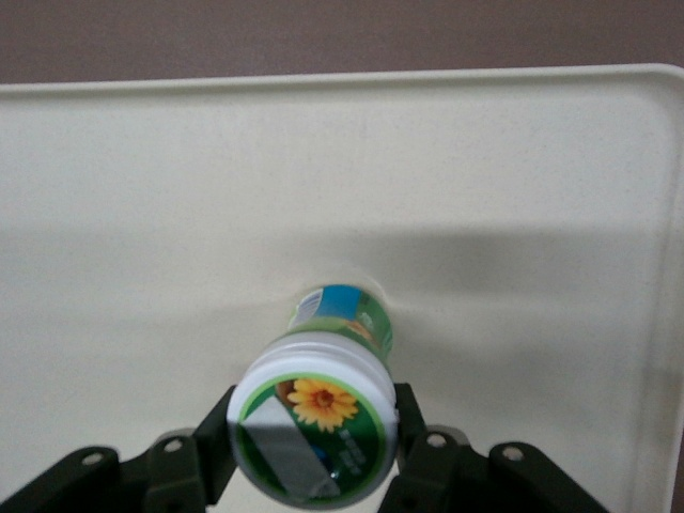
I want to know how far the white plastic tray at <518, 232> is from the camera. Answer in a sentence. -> The depth of the white plastic tray at <518, 232> is 19.0 centimetres.
